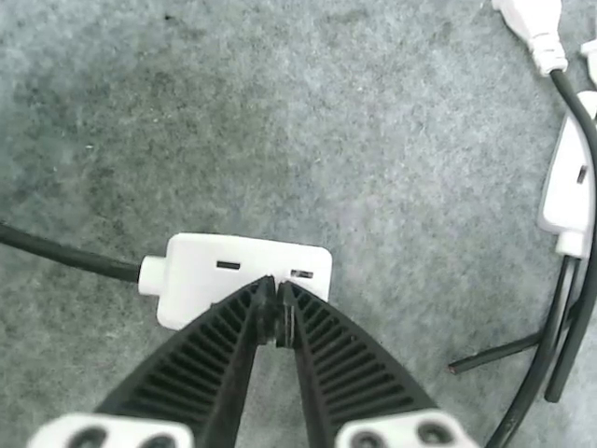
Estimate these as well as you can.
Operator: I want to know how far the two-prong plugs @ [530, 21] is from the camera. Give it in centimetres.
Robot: 15.8
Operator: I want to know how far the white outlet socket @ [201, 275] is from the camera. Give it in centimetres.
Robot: 13.4
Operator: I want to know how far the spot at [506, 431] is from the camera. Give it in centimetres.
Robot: 14.5
